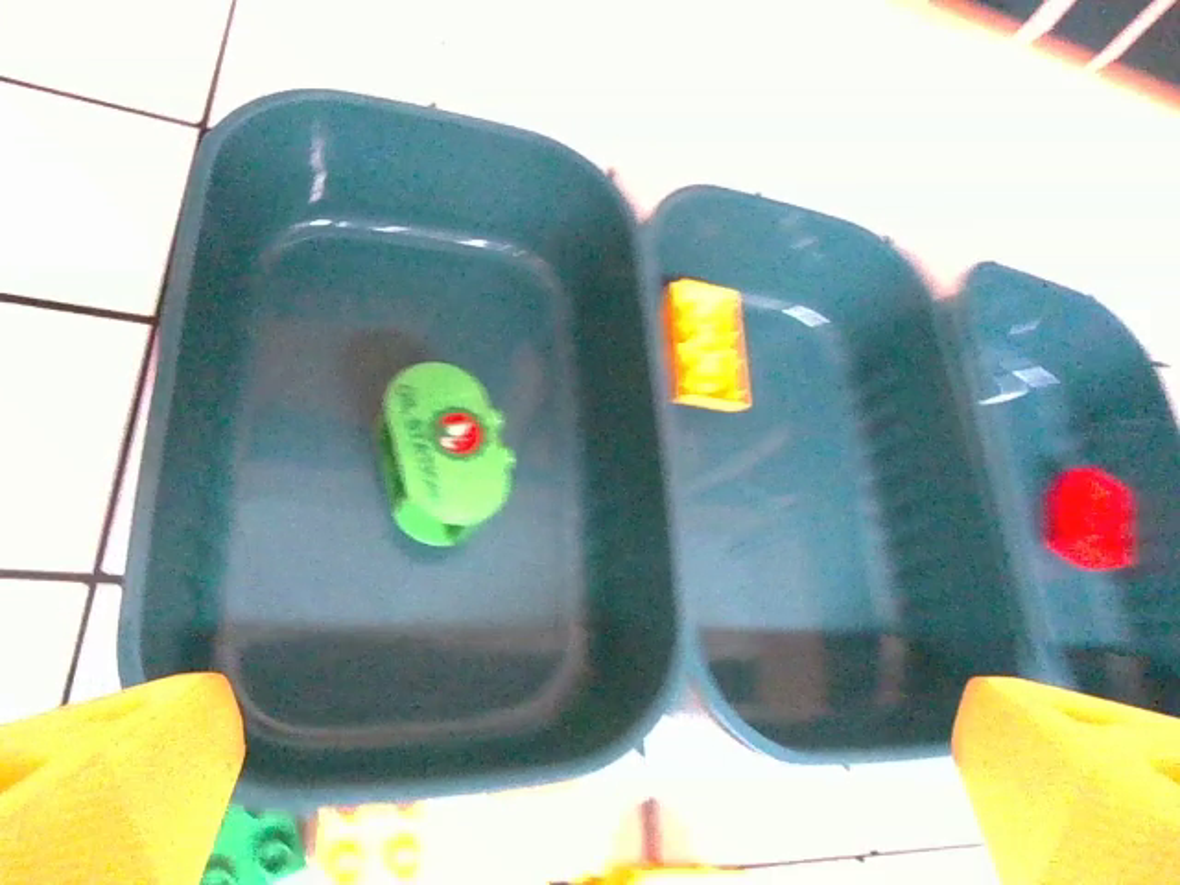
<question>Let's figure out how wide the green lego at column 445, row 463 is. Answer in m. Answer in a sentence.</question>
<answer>The width of the green lego at column 445, row 463 is 0.042 meters.</answer>
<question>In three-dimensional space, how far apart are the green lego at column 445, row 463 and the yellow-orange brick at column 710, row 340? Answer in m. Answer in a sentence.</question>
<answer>The distance of the green lego at column 445, row 463 from the yellow-orange brick at column 710, row 340 is about 0.151 meters.</answer>
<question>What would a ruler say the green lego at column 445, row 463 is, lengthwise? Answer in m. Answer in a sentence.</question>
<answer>Along its longest axis, the green lego at column 445, row 463 measures 0.066 meters.</answer>
